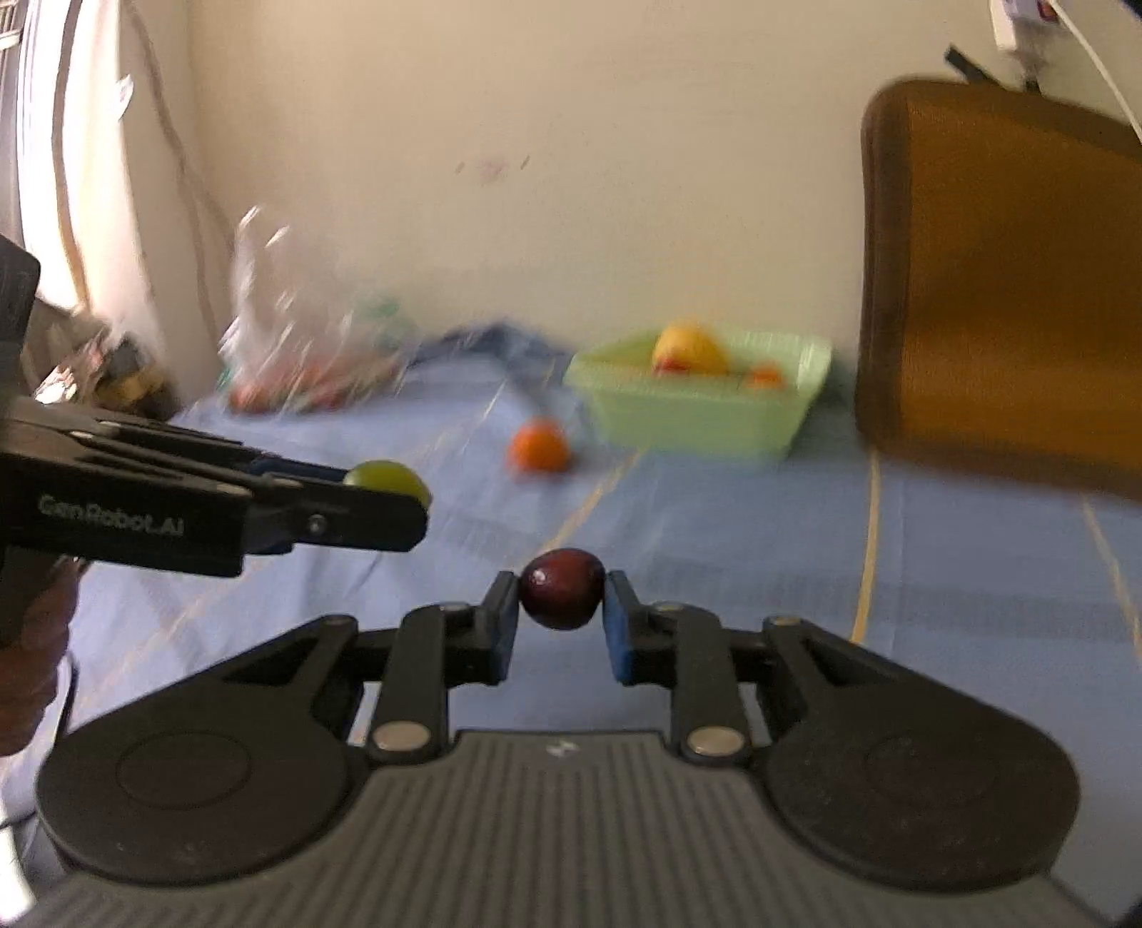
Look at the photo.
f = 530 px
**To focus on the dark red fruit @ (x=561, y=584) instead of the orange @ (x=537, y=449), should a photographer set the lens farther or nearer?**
Nearer

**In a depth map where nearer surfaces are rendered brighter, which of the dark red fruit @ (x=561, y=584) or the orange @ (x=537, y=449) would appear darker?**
The orange

